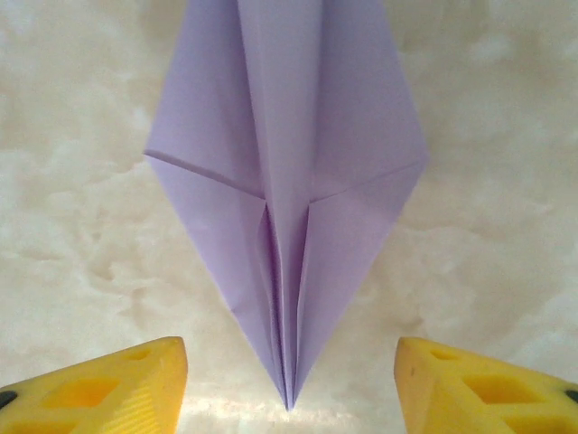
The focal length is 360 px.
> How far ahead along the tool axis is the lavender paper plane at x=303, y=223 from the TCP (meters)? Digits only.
0.077
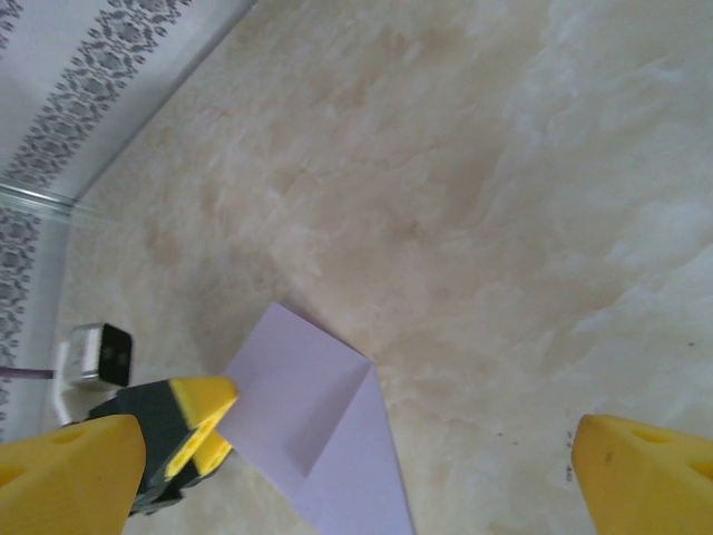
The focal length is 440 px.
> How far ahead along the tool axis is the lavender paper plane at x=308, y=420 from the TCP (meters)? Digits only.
0.140
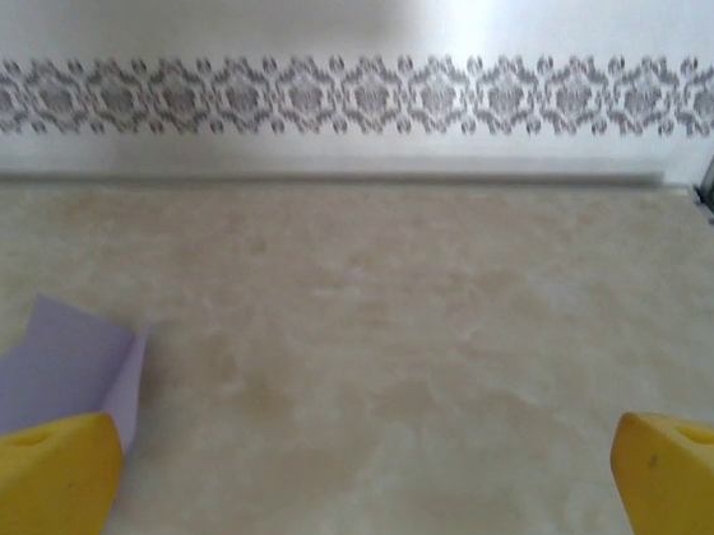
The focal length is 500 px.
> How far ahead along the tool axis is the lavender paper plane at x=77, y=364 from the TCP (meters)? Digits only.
0.168
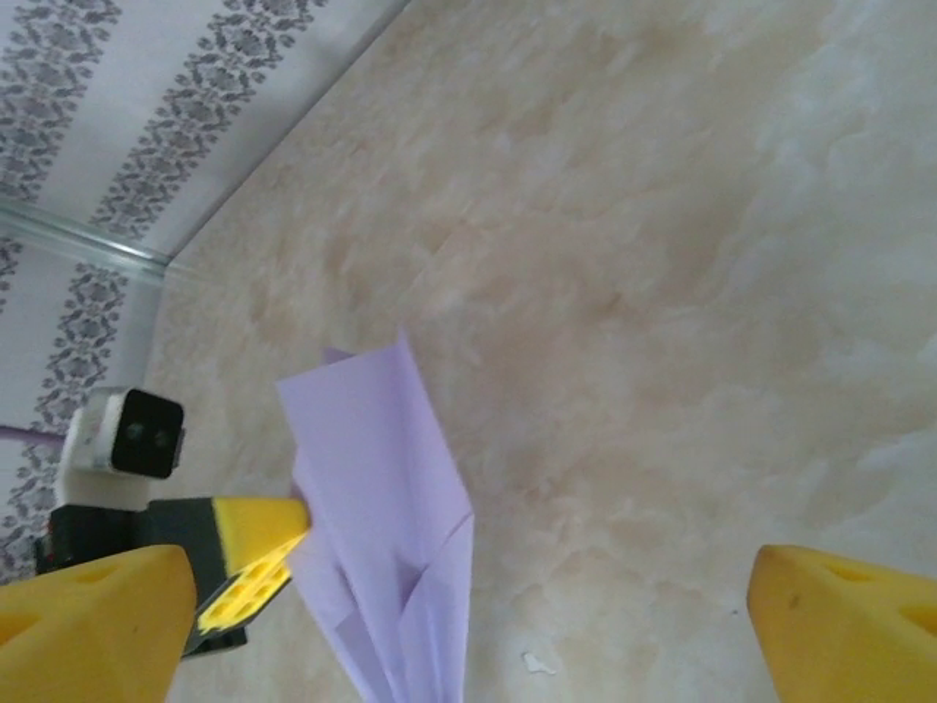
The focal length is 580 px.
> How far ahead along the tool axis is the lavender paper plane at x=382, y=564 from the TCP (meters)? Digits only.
0.104
